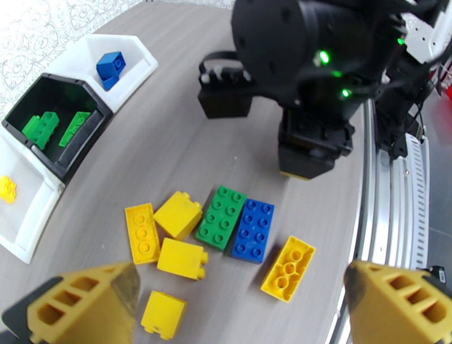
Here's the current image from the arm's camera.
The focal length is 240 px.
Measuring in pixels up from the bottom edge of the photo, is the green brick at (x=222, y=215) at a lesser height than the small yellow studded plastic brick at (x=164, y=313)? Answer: no
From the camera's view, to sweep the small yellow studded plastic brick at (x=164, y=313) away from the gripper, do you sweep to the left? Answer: yes
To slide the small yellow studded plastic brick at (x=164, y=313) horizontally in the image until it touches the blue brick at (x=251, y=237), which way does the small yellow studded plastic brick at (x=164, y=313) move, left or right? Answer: right
